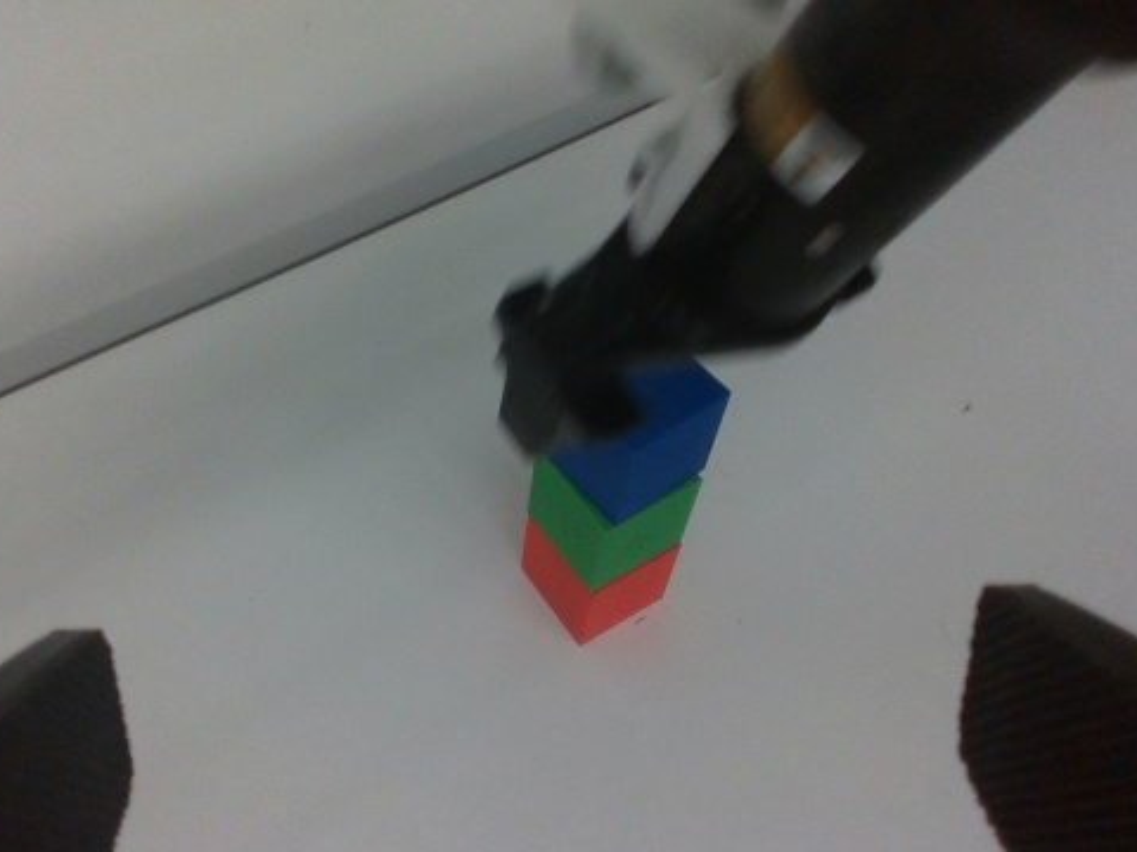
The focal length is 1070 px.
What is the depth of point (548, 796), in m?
0.456
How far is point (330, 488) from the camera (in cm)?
54.6
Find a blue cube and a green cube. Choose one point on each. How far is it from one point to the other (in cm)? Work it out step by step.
Blue cube: pixel (628, 469), depth ≈ 39.1 cm
Green cube: pixel (602, 545), depth ≈ 42.8 cm
Gap across the image ≈ 3.2 cm
Depth gap = 42.8 - 39.1 = 3.7 cm
Total distance = √(gap across the image² + depth gap²) = √(3.2² + 3.7²) = 4.9 cm
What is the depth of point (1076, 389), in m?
0.614
